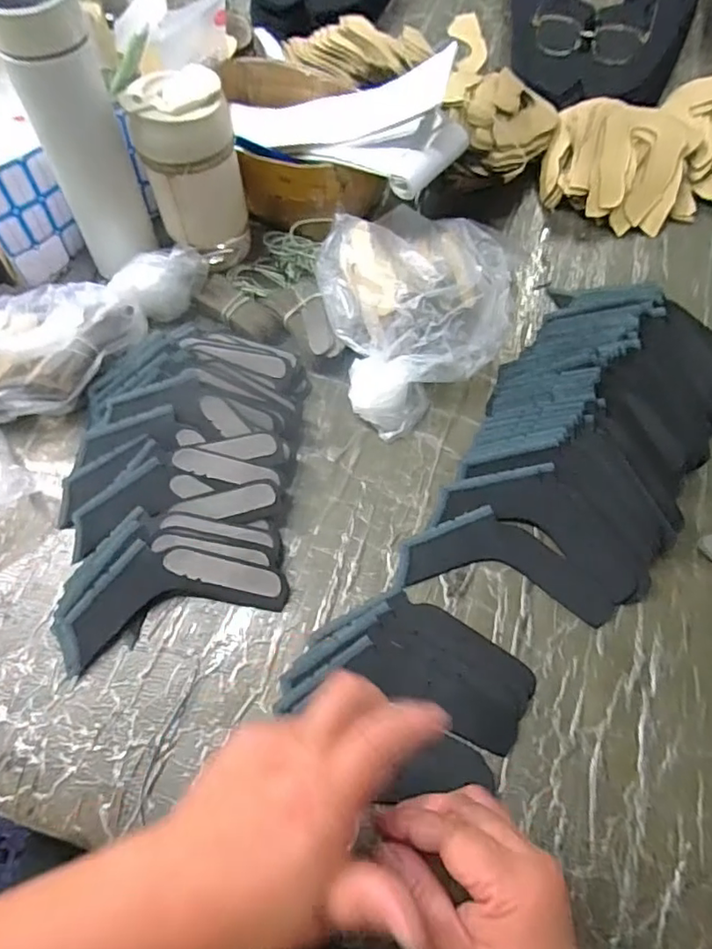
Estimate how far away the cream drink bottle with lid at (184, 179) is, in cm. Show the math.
Endpoints: (163, 70), (227, 268)
Actual span ≈ 18.8 cm
Span in the image = √((227 − 163)² + (268 − 70)²) = 208 px
Focal length ≈ 580 px
Distance from the camera = focal length × actual span / span in the image = 580 × 18.8 / 208 = 52.4 cm
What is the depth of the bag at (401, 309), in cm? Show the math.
Endpoints: (399, 205), (398, 437)
Actual span ≈ 20.4 cm
Span in the image = √((399 − 398)² + (437 − 205)²) = 232 px
Distance from the camera = focal length × actual span / span in the image = 580 × 20.4 / 232 = 51.0 cm
